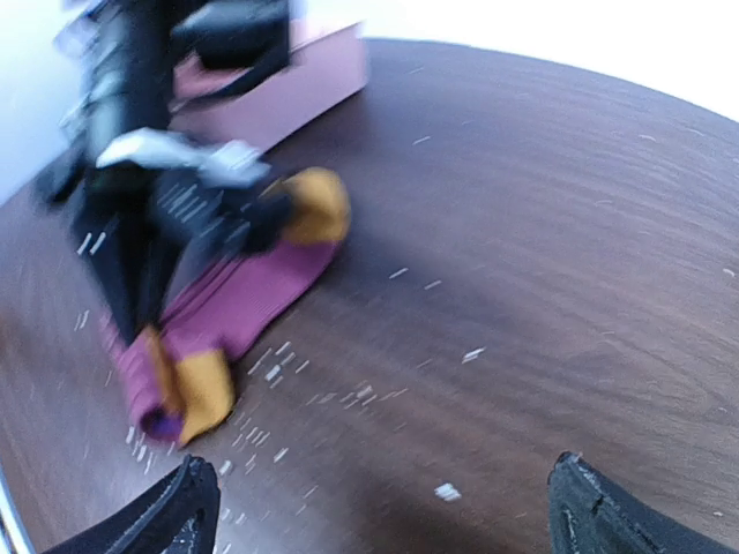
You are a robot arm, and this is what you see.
camera to the surface at <382, 508> longer than camera to the surface at <348, 47>? Answer: No
Compute the depth of the surface at <598, 222> in camera coordinates. Use a full sentence. Answer: Along the camera's viewing axis, the surface at <598, 222> is 234 mm out.
Estimate depth: the surface at <111, 464>. Use a full sentence. Answer: The z-distance from the camera to the surface at <111, 464> is 162 mm.
The surface at <338, 463> to the surface at <111, 464>, how far? Use a full sentence. Answer: As the crow flies, the surface at <338, 463> to the surface at <111, 464> is 129 mm.
Need depth of the surface at <109, 534> from the camera. Use a full sentence. Answer: Looking through the camera, the surface at <109, 534> is about 52 mm away.
Which of the surface at <338, 463> and the surface at <193, 279> is at the front, depth-wise? Use a full sentence. Answer: Comparing the surface at <338, 463> and the surface at <193, 279>, the smaller distance from the camera belongs to the surface at <338, 463>.
